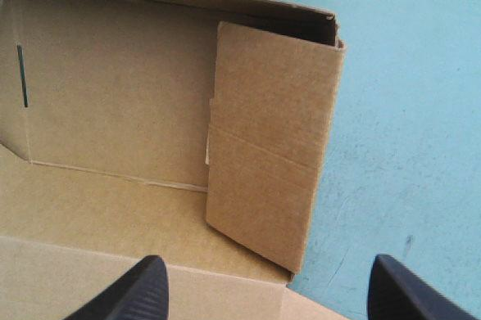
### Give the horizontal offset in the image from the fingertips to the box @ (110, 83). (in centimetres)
14.3 centimetres left

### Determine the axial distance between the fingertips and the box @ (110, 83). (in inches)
Roughly 11.1 inches

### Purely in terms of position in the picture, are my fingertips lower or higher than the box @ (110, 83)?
Lower

